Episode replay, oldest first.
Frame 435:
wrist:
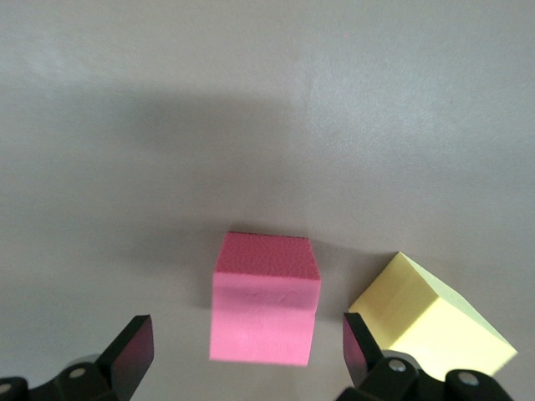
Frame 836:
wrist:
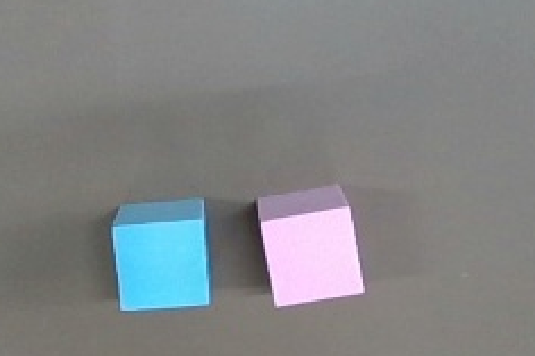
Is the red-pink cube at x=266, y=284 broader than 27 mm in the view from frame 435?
yes
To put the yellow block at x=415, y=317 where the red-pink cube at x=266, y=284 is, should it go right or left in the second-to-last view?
left
